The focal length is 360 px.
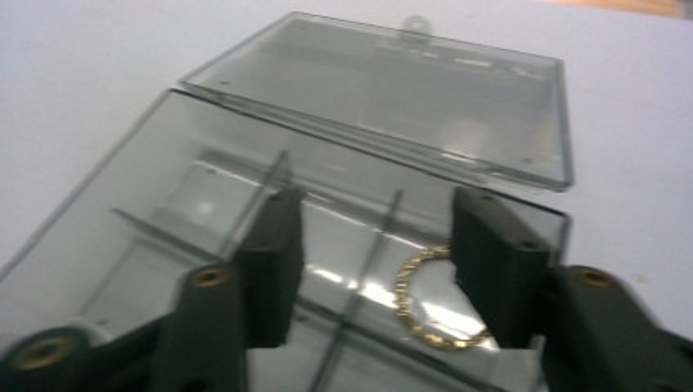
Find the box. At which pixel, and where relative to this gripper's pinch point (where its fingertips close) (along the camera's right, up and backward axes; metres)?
(149, 214), offset (-0.112, -0.004, -0.073)

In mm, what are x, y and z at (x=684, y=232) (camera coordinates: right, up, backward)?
(155, -17, -162)

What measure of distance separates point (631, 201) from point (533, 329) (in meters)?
0.143

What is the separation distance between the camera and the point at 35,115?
0.772 ft

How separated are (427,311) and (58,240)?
0.630ft

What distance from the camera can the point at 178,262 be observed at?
0.175 meters

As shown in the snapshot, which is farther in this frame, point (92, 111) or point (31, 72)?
point (31, 72)

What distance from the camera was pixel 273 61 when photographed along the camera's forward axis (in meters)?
0.239

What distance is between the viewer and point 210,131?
0.694ft

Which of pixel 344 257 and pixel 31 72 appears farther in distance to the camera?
pixel 31 72

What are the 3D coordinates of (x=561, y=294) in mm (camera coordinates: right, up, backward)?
(39, -18, -65)

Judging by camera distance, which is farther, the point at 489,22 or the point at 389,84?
the point at 489,22

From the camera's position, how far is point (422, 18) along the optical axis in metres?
0.253

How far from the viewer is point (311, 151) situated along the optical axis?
0.197 meters

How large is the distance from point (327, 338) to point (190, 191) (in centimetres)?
10.8

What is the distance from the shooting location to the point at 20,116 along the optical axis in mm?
235

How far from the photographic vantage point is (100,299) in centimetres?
16.8

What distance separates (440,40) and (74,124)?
24.7 cm
